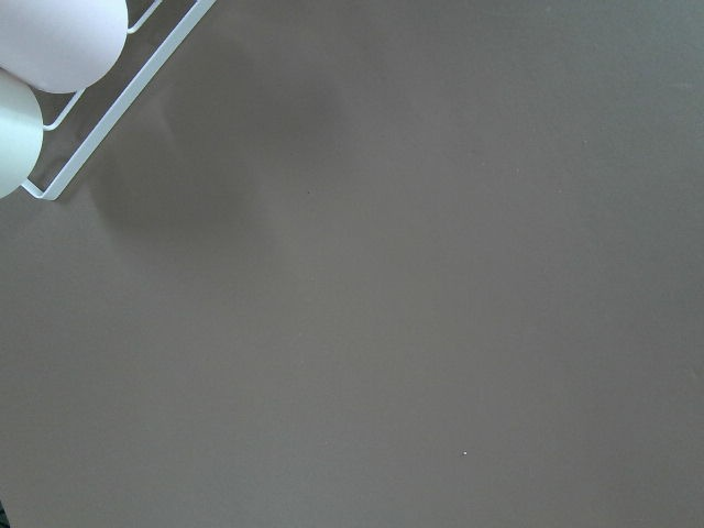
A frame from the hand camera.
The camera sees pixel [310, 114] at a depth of 348 mm.
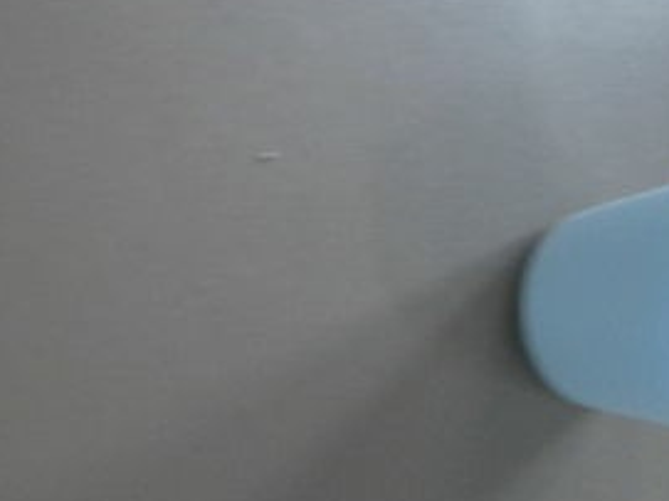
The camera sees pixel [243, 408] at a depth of 269 mm.
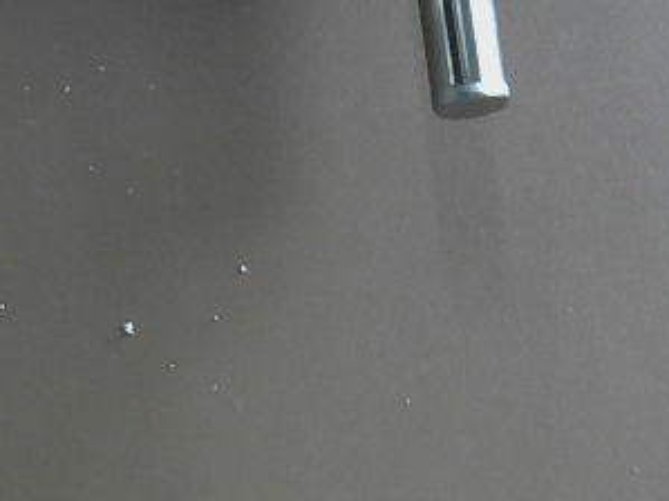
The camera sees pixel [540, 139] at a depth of 296 mm.
